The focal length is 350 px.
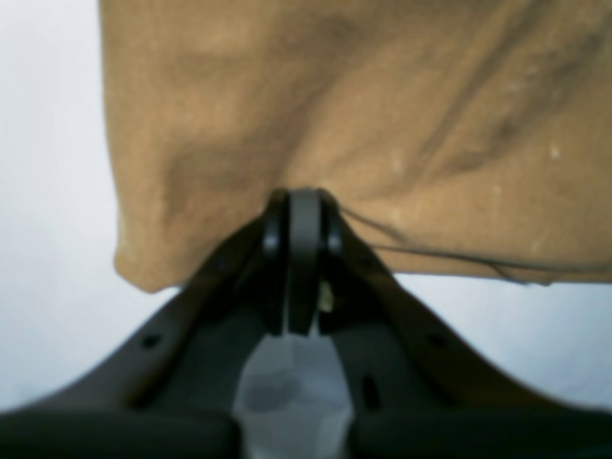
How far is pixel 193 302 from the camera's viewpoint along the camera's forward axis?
2.87 inches

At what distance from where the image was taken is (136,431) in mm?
39

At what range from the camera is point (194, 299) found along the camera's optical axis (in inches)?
2.91

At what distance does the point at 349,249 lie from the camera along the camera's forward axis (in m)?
0.09

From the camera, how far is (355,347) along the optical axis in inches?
3.36

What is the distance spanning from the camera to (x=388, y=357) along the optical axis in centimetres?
6.9

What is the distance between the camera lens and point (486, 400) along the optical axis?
0.05 meters

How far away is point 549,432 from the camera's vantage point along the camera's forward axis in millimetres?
41

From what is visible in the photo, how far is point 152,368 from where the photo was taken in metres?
0.06

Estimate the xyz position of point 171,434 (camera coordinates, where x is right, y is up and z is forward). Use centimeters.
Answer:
(-1.5, -2.3, 3.9)
